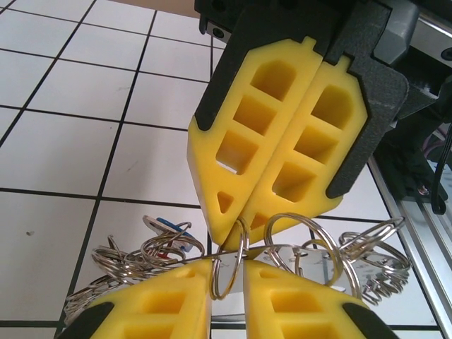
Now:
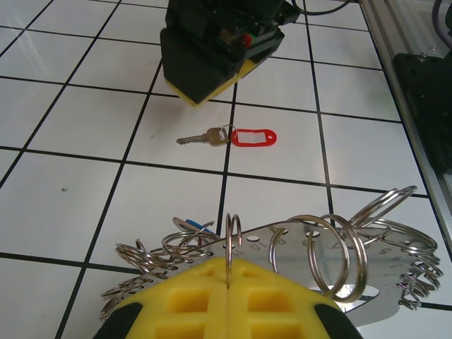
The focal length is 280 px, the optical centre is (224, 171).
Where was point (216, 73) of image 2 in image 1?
moved
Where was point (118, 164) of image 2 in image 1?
[93, 201]
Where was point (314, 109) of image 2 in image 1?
hidden
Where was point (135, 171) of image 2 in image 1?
[113, 207]
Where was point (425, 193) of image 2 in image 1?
[389, 219]
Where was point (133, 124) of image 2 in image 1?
[106, 156]
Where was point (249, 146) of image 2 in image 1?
hidden
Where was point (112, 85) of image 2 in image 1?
[79, 111]
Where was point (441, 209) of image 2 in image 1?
[404, 234]
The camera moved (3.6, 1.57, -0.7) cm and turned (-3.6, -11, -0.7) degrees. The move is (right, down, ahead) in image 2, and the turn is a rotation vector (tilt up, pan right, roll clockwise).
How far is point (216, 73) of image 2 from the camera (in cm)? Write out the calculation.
Match in image 1: it moved, so can't triangulate
Estimated depth ~ 19.5 cm
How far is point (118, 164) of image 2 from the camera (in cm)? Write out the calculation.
Match in image 1: (93, 201)
Lens distortion: small
Without the rotation = (93, 201) rotated by (3.6, 11, 0.7) degrees = (154, 181)
Shift in x = 154 - 118 = 36 px
Pixels from centre = 154 - 224 = -70 px
Depth = (focal length * move right - pixels from centre * move ahead) / shift = (280 * 3.6 - (-70) * (-0.7)) / 36 = (1008 - 49) / 36 = 959 / 36 = 26.6 cm
